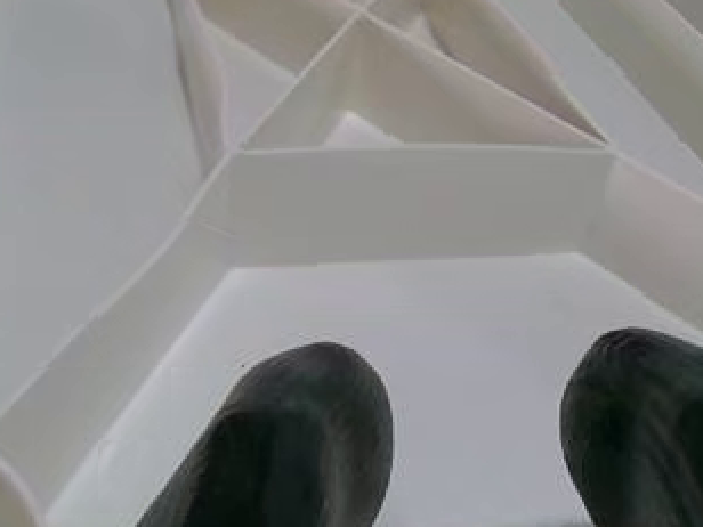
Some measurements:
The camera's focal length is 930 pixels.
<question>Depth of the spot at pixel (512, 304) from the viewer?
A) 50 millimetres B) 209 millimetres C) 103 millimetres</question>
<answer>B</answer>
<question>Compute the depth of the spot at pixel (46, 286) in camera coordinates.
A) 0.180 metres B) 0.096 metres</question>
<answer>A</answer>
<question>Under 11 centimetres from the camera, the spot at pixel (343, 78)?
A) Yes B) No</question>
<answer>B</answer>
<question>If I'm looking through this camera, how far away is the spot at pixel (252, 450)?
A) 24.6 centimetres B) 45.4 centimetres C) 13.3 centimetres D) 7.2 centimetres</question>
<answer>D</answer>
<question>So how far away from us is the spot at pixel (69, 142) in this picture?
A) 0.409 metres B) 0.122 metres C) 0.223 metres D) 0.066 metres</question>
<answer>C</answer>
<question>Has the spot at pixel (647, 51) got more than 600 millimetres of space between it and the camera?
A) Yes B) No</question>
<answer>B</answer>
